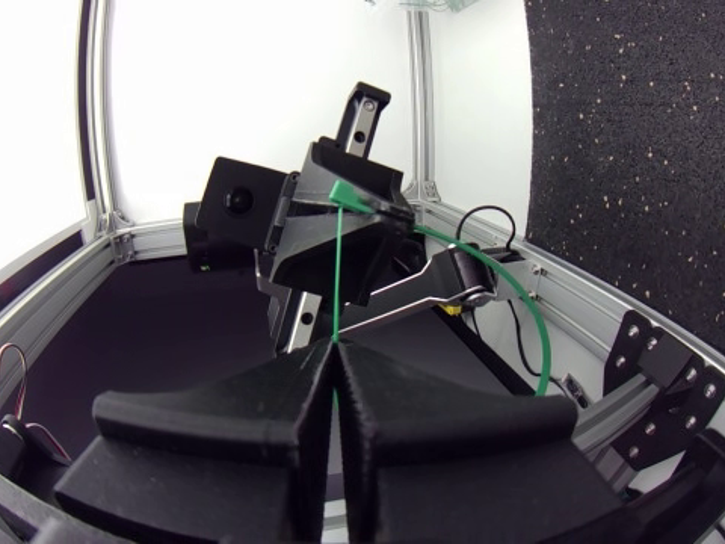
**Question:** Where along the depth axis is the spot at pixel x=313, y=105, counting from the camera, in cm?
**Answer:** 69.1 cm

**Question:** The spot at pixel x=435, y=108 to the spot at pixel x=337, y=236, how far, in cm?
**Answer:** 71.9 cm

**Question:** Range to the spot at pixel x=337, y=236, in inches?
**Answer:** 4.3 in

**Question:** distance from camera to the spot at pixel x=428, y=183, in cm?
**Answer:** 77.7 cm

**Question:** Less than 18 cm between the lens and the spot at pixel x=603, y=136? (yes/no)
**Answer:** no

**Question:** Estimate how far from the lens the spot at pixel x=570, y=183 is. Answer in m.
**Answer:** 0.380 m

